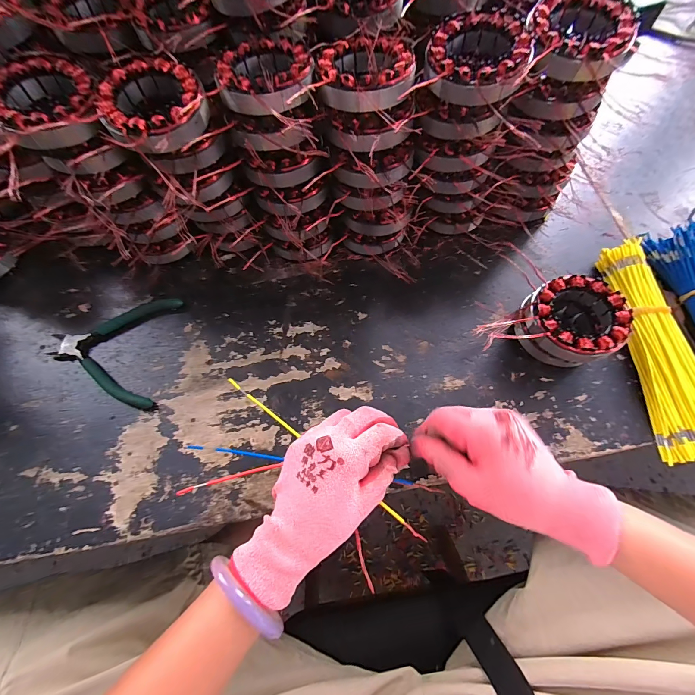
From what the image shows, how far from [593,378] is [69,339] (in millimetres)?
584

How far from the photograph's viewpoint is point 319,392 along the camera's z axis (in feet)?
1.169

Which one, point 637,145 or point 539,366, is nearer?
point 539,366

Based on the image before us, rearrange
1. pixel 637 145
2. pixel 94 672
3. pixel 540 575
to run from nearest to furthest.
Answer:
pixel 94 672 → pixel 540 575 → pixel 637 145

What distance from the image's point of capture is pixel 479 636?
363 mm

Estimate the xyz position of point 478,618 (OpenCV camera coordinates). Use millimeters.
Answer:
(153, 317, 385)

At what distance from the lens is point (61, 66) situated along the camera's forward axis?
0.947 feet

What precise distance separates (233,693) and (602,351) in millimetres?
481

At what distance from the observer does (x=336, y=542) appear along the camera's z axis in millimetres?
237

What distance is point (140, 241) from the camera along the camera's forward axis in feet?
1.264

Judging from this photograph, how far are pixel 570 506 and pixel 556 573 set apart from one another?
21.8 centimetres

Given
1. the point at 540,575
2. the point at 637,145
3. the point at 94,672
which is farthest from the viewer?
the point at 637,145

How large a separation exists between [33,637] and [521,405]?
53.7 centimetres

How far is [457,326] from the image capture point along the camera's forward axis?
1.265 ft

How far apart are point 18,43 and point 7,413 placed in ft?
1.249

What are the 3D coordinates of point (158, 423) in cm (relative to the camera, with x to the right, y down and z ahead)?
(-20.0, 8.0, 34.7)

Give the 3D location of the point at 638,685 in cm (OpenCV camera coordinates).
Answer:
(26.2, 30.5, 29.7)

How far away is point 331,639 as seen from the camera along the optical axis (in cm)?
52.7

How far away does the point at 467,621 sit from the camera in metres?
0.387

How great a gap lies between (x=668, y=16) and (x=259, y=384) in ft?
3.260

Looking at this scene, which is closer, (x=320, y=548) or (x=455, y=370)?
(x=320, y=548)

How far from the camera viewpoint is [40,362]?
37.5cm

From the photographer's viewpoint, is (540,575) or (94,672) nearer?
(94,672)
